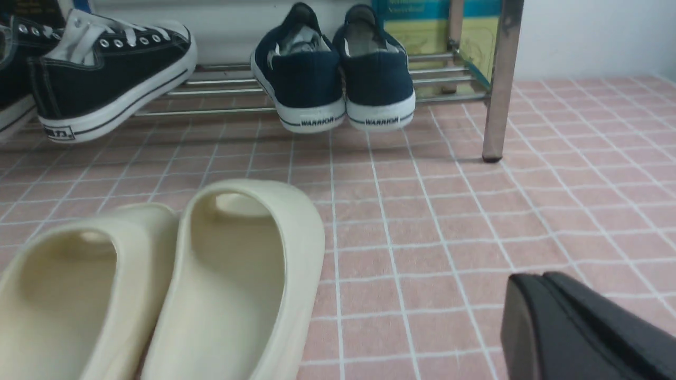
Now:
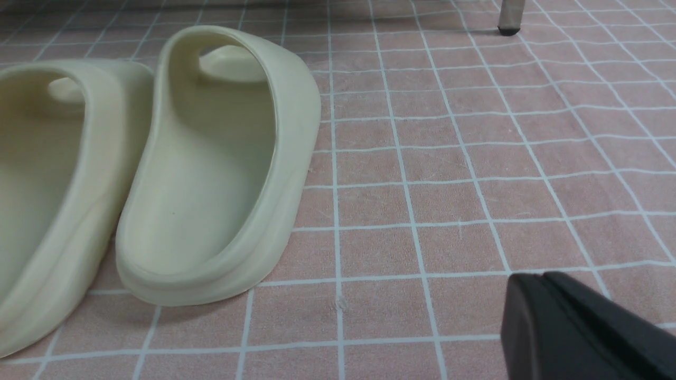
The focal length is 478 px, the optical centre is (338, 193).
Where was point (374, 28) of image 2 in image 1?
[371, 158]
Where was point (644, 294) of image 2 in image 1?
out of view
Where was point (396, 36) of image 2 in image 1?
[391, 165]
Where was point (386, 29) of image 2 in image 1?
[382, 159]
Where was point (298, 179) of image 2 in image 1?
[306, 312]
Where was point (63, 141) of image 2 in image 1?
[92, 281]
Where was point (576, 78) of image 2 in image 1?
[555, 204]
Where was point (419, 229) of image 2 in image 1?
[419, 359]
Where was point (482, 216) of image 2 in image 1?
[477, 345]
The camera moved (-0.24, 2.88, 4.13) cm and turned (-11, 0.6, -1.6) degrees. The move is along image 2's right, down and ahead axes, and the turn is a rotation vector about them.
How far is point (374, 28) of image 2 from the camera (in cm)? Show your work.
In image 1: (371, 158)
Lens distortion: small
Without the rotation = (371, 158) rotated by (11, -0.6, 1.6) degrees = (369, 64)
Shift in y = 64 − 28 = 36 px
Pixels from centre = 64 − 193 = -129 px
Depth = (focal length × move down − pixels from centre × move ahead) / shift = (478 × 2.88 − (-129) × 4.13) / 36 = (1376.64 − (-532.77)) / 36 = 1909.41 / 36 = 53.0 cm
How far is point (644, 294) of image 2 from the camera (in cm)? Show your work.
In image 1: out of view, so can't triangulate
Estimated depth ≈ 27.1 cm
